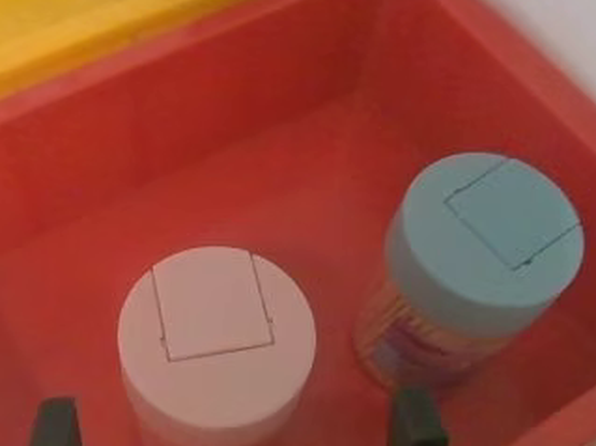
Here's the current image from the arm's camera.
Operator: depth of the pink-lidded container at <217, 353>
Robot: 17.5 centimetres
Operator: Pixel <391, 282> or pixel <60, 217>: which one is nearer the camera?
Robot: pixel <391, 282>
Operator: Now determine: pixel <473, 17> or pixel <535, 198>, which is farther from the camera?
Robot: pixel <473, 17>
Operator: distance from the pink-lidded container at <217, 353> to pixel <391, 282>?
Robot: 6.4 centimetres
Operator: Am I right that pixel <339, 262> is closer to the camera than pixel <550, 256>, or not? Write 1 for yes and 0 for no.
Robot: 0
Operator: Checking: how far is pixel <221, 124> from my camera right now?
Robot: 29.3 centimetres
